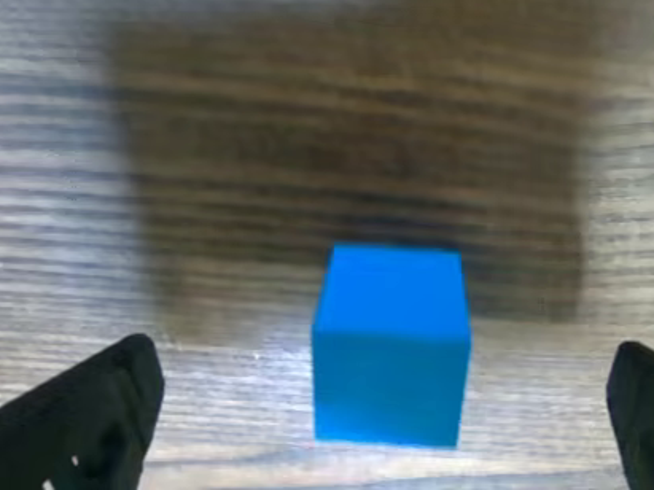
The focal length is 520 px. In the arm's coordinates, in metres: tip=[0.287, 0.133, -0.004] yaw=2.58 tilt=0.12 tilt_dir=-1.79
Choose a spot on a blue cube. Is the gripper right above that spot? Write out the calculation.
Blue cube: at (392, 342)
Where the gripper would land: (384, 369)
Gap right in the picture ~ 0.001 m
Gap up in the picture ~ 0.015 m
Picture right, in the arm's axes = (cos(yaw), sin(yaw)) = (cos(2.58), sin(2.58)) = (-0.846, 0.533)
Picture up, in the arm's axes = (-sin(yaw), cos(yaw)) = (-0.533, -0.846)
Move = gap right * picture right + gap up * picture up = 0.001 * (-0.846, 0.533) + 0.015 * (-0.533, -0.846) = (-0.009, -0.012) m
Goal = tip + move = (0.287, 0.133) + (-0.009, -0.012) = (0.278, 0.121) m
Distance to move = sqrt((-0.009)**2 + (-0.012)**2) = 0.015 m
Lined up (within 0.02 m)? 0.015 < 0.02, so yes
